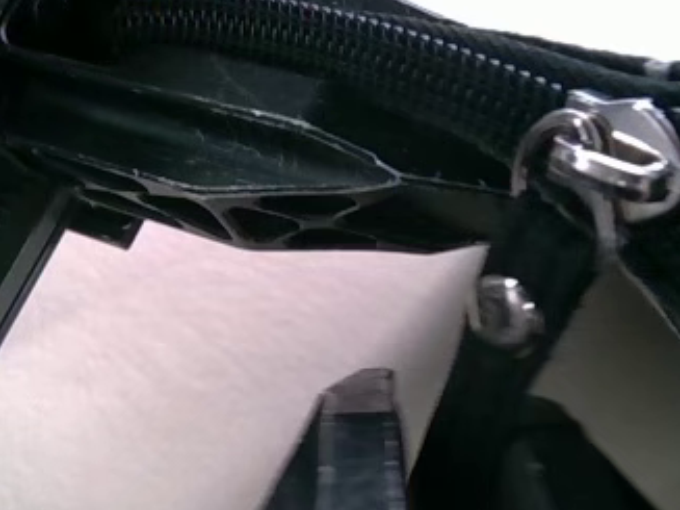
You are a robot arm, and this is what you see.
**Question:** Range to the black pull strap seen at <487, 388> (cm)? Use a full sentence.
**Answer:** The black pull strap seen at <487, 388> appears at a camera distance of 7.1 cm.

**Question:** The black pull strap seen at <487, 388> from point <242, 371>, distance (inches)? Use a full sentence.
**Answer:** The direct distance between the black pull strap seen at <487, 388> and point <242, 371> works out to 4.0 in.

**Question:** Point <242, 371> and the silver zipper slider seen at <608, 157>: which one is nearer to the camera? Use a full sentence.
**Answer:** Comparing how far point <242, 371> and the silver zipper slider seen at <608, 157> are from the camera, the nearer is the silver zipper slider seen at <608, 157>.

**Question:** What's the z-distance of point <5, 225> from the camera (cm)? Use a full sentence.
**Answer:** In this image, the depth of point <5, 225> is roughly 11.6 cm.

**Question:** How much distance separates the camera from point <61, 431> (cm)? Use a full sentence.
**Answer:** The camera sees point <61, 431> at a depth of 17.0 cm.

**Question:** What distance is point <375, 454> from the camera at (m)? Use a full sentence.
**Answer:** The camera is separated from point <375, 454> by 0.073 m.

